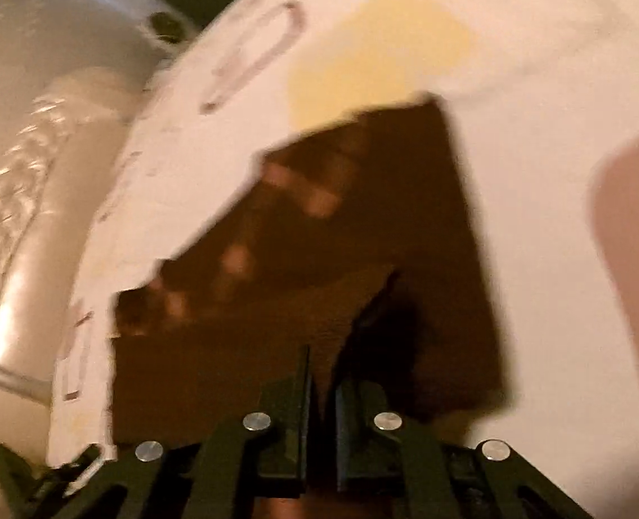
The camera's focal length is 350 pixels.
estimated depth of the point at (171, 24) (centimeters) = 201.2
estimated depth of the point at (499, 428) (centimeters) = 10.4
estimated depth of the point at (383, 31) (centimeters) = 25.5
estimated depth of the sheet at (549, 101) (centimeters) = 13.2
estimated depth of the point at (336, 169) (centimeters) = 21.6
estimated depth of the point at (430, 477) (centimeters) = 5.5
